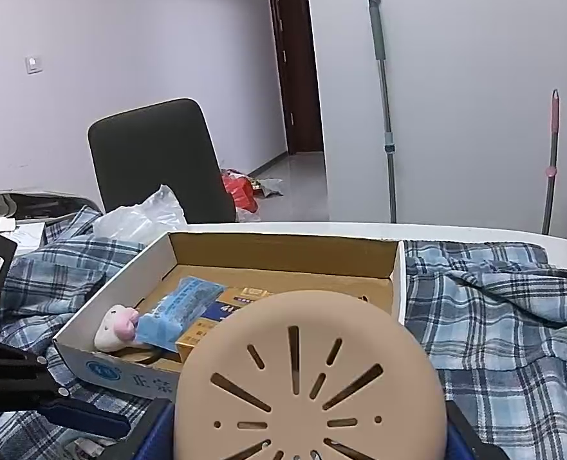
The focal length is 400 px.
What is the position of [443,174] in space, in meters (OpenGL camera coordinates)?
(0.561, 0.214, -1.324)

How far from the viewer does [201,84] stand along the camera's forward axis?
113.08 inches

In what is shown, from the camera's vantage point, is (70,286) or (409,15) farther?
(409,15)

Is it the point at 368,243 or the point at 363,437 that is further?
the point at 368,243

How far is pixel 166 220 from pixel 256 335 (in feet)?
1.434

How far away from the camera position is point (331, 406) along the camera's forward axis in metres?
0.097

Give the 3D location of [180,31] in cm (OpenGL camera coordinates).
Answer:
(-74.2, 147.5, -255.8)

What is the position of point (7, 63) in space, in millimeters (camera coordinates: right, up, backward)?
(-1252, 831, -1378)

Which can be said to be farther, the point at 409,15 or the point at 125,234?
the point at 409,15

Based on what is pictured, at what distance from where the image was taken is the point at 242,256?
0.389 m

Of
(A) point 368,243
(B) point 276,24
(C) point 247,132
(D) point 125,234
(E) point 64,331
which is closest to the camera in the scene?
(E) point 64,331

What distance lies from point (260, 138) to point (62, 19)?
7.874 ft

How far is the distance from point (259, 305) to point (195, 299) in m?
0.202

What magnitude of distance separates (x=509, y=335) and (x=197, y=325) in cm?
23.9

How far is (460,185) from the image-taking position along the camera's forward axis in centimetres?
131.3

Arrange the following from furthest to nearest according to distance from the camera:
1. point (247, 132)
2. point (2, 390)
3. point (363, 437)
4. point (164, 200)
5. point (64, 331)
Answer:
point (247, 132) → point (164, 200) → point (64, 331) → point (2, 390) → point (363, 437)

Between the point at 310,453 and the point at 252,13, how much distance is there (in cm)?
409.4

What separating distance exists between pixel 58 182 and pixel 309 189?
1973 mm

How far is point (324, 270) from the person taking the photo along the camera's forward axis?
0.369 meters

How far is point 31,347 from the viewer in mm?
297

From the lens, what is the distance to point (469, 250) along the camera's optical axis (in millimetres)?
397

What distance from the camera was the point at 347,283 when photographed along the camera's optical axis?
352 millimetres

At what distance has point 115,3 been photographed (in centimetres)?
194.4
